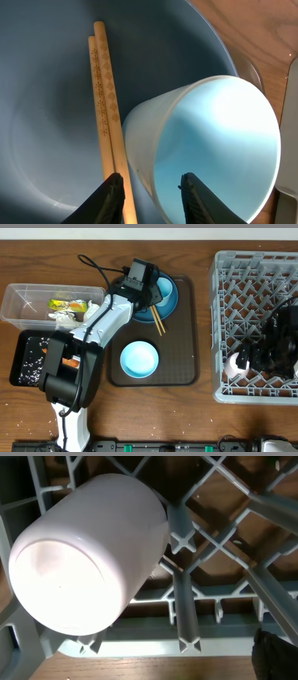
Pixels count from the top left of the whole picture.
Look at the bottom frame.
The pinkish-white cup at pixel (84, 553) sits 0.099 m from the camera.
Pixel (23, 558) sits 0.106 m from the camera.
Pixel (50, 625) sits 0.120 m from the camera.
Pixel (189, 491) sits 0.180 m from the camera.
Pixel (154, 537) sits 0.141 m from the camera.
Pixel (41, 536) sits 0.101 m from the camera.
